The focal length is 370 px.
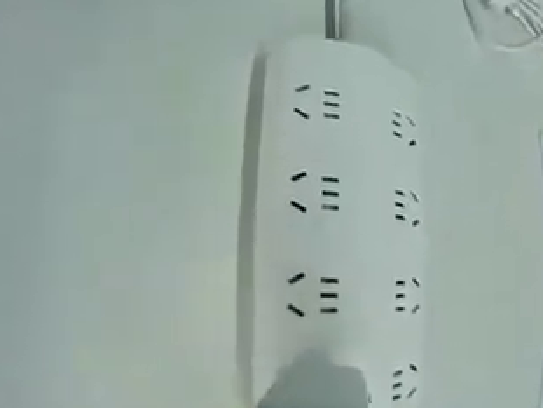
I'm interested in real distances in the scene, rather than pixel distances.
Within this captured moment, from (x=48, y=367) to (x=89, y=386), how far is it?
0.072ft

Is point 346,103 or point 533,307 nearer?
point 346,103

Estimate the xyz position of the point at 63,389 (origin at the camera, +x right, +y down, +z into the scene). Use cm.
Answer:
(-9.9, 7.9, 13.4)

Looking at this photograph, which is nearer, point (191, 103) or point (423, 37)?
point (191, 103)

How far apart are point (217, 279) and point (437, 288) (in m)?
0.137

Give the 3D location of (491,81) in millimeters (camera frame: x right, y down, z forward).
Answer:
(192, -120, 280)

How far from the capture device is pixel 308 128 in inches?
6.69

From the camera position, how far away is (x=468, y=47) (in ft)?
0.910

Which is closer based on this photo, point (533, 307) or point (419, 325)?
point (419, 325)

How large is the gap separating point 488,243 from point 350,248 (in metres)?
0.146

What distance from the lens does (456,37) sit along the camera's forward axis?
10.77 inches

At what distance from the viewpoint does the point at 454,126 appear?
246mm

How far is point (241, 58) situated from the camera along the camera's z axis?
0.198 metres

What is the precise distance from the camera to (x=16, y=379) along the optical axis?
12.7 cm

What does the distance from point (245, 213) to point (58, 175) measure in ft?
0.307

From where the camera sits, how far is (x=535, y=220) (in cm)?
26.8

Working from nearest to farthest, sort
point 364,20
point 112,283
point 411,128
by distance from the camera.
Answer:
1. point 112,283
2. point 411,128
3. point 364,20

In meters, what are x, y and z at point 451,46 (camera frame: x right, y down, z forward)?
(0.145, -0.141, 0.267)

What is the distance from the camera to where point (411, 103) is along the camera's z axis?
0.201 m

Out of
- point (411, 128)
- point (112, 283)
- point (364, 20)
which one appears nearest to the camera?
point (112, 283)

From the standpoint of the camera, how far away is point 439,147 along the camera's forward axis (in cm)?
23.4

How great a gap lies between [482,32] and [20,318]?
0.418 m

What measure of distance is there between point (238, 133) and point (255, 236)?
0.055 m
